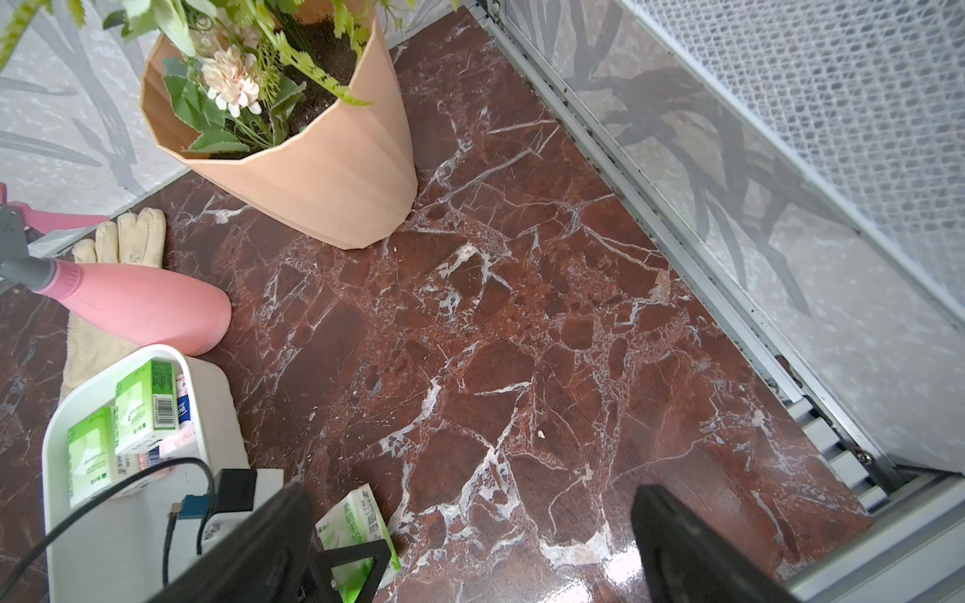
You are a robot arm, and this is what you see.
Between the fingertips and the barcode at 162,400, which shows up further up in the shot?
The barcode at 162,400.
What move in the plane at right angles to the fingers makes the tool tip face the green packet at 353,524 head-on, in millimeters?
Left 109 mm, down 217 mm.
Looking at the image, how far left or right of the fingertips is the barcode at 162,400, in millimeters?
Left 317 mm.
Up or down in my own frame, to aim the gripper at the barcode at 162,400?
Down.
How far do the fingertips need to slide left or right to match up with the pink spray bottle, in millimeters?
Left 326 mm.
